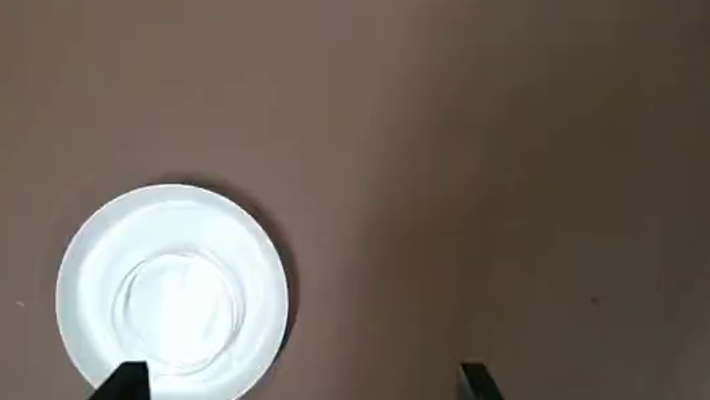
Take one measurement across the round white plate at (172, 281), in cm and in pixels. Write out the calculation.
Actual size ~ 18.2 cm
Edges: (68, 246), (277, 350)
Size in pixels = sqrt((277 - 68)**2 + (350 - 246)**2) = 233 px
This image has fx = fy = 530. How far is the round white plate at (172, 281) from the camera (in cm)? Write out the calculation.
Depth = focal length * actual size / size in pixels = 530 * 18.2 / 233 = 41.4 cm
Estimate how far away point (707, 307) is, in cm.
41.0
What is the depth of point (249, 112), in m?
0.413
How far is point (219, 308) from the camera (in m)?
0.413
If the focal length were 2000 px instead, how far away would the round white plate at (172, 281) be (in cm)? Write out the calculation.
Depth = focal length * actual size / size in pixels = 2000 * 18.2 / 233 = 156.2 cm
